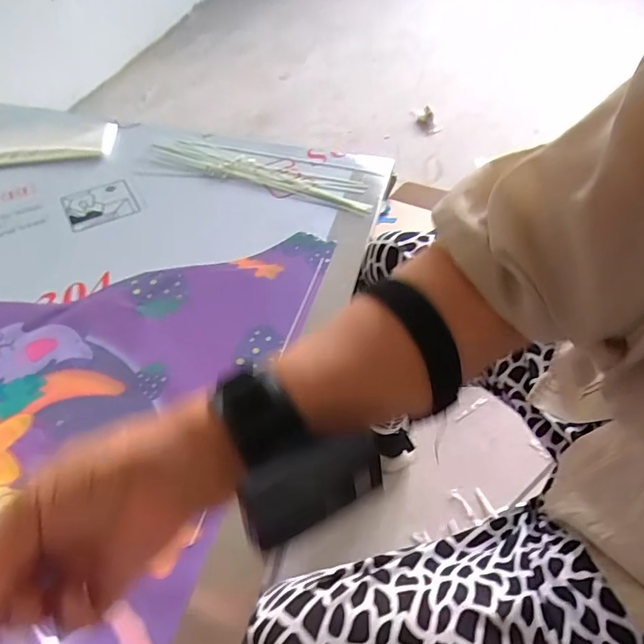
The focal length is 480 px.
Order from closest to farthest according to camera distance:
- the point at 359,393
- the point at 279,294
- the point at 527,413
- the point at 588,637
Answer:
the point at 359,393
the point at 588,637
the point at 527,413
the point at 279,294

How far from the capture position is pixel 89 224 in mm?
663

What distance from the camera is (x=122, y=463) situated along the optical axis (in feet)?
0.720

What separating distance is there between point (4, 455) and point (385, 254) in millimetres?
446

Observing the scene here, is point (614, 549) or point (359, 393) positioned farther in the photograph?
point (614, 549)

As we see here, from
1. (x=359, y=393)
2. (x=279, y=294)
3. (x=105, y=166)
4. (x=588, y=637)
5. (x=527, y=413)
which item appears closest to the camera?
(x=359, y=393)

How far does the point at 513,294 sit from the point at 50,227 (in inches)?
25.44

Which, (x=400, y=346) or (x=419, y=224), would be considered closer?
(x=400, y=346)

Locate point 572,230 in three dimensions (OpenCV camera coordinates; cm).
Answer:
(11.7, -4.2, 22.3)

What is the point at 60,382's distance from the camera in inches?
19.43

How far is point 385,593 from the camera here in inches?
13.52

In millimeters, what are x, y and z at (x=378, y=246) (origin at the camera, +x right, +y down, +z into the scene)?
(69, -93, 585)

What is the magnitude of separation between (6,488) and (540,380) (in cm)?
48.3

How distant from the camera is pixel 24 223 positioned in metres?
0.666

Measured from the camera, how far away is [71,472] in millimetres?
213

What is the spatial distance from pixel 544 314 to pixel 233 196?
54.2cm

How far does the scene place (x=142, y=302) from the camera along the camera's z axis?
1.856ft

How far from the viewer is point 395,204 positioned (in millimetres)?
1343

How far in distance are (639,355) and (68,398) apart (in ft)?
1.596

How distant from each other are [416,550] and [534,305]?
23.4cm

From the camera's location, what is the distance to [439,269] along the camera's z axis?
0.261 metres

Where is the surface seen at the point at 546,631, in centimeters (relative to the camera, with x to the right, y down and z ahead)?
(14.2, 19.6, 30.3)

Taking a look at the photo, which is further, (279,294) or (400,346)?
(279,294)
